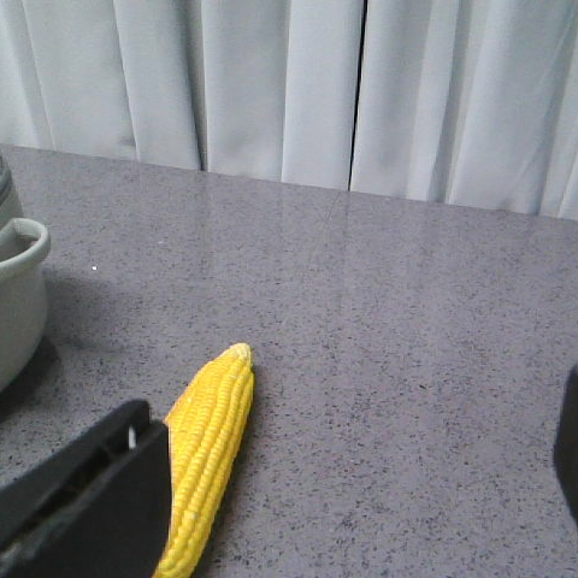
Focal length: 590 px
To be level with the corn at (208, 447), the gripper must still advance 18.1 cm.
Lining up the fingers on the corn at (208, 447) means moving them 8.3 cm left and 13.7 cm down.
